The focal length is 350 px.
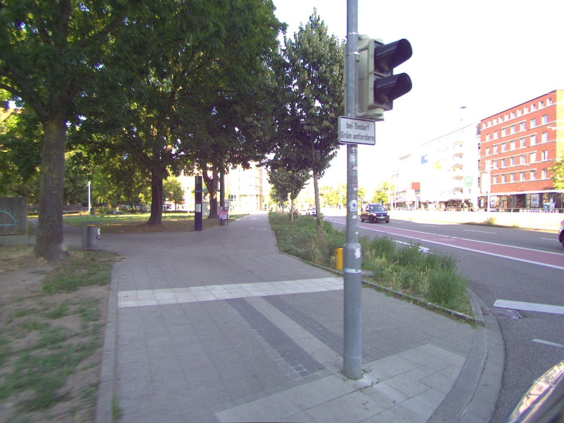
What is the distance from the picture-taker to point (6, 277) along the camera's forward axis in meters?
5.98

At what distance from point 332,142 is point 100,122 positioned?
6638mm

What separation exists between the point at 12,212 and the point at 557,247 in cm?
1745

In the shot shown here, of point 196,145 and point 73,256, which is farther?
point 196,145

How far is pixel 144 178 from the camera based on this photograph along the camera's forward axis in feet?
94.1

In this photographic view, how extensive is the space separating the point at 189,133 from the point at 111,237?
4932 mm

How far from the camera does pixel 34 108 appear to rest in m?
7.62

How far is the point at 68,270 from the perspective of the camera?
680 cm

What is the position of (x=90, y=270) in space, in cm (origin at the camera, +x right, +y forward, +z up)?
(-380, 676, -113)

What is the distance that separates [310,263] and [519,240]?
1064 centimetres

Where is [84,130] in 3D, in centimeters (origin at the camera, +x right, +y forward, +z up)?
(-460, 792, 182)

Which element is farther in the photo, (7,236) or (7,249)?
(7,236)

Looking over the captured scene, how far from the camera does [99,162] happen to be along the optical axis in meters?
26.4

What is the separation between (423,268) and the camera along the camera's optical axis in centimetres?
814

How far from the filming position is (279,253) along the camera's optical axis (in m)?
10.1

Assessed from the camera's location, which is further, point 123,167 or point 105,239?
point 123,167

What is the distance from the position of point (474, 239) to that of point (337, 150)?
7.81m

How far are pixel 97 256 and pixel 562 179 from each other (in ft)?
198

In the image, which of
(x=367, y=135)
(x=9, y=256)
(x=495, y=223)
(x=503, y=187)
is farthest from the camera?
(x=503, y=187)

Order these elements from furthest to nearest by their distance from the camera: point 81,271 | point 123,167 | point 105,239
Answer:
1. point 123,167
2. point 105,239
3. point 81,271

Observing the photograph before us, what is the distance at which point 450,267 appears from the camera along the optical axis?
30.0 feet

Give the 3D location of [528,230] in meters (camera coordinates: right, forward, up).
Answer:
(13.02, 19.29, -0.94)

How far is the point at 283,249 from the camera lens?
10667 mm
